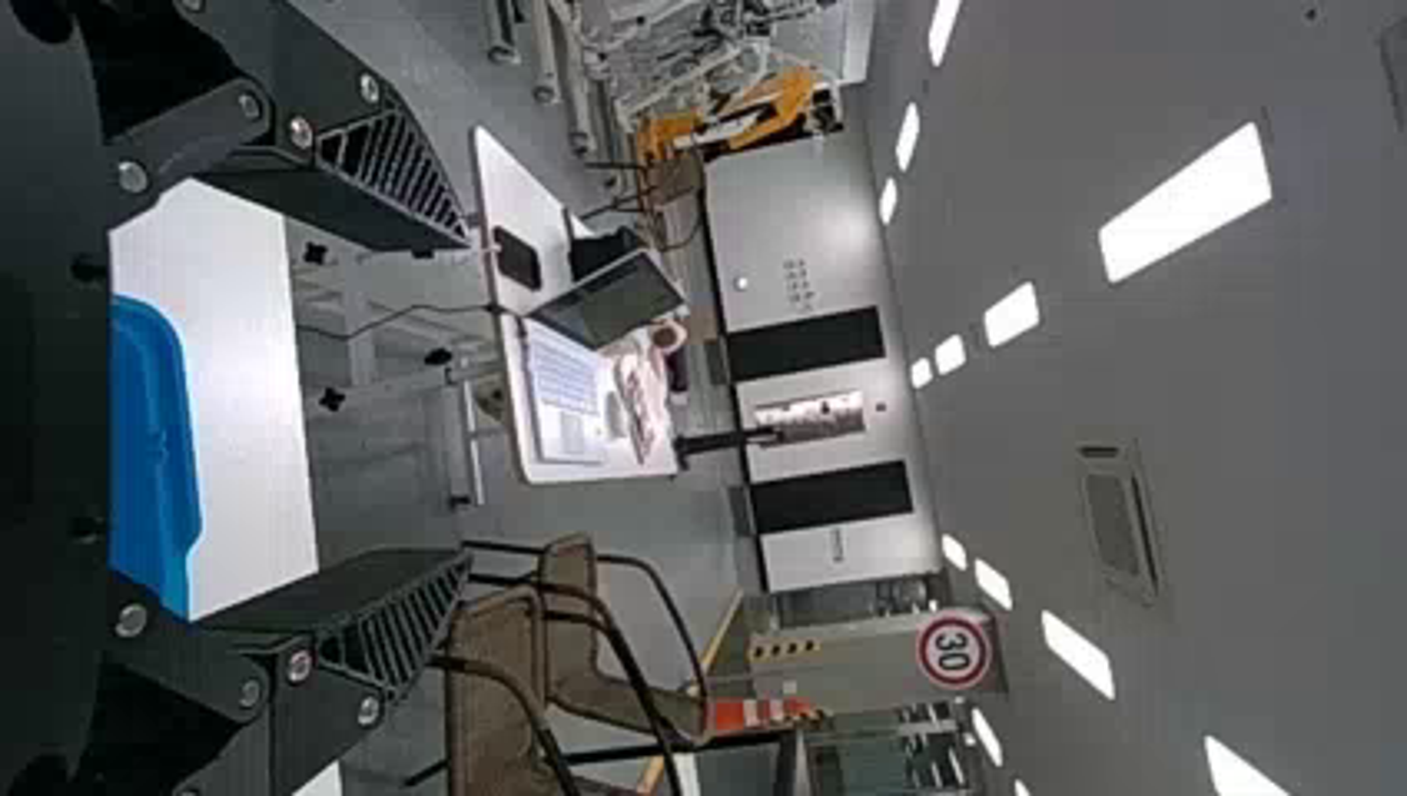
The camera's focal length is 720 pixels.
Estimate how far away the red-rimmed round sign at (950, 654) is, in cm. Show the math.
Actual size: about 46.6 cm
Opposite edges: (929, 676), (980, 625)
Size in the image = sqrt((980 - 929)^2 + (676 - 625)^2) = 72 px
Depth = focal length * actual size / size in the image = 720 * 46.6 / 72 = 466.0 cm
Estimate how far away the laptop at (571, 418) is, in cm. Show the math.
Actual size: about 23.2 cm
Opposite edges: (565, 340), (575, 462)
Size in the image = sqrt((575 - 565)^2 + (462 - 340)^2) = 122 px
Depth = focal length * actual size / size in the image = 720 * 23.2 / 122 = 136.9 cm
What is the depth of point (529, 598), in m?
1.66
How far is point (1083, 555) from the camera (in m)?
4.64
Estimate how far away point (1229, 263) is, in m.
2.66
